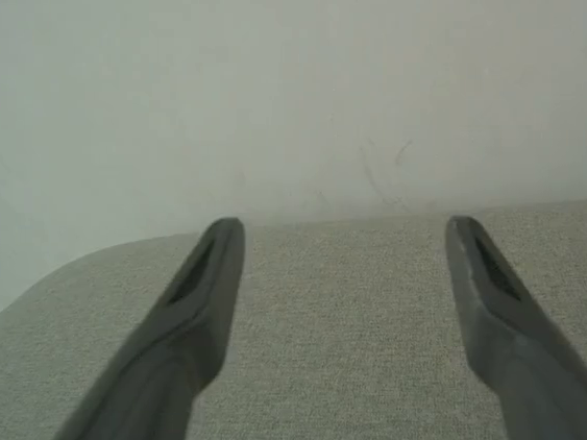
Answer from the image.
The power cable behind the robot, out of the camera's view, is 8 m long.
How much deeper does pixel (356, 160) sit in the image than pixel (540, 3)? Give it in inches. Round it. Roughly 5 inches.
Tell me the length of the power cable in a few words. 8 m long
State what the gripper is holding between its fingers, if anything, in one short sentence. The gripper isn't holding anything between its fingers.
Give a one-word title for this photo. Emptiness
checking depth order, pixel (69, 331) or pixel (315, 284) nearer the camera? Should be pixel (315, 284).
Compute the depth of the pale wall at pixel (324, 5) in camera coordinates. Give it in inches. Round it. It's 16 inches away.
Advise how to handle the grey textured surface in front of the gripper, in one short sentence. Approach it slowly and press only lightly, so the fingertips don't snag or scrape it.
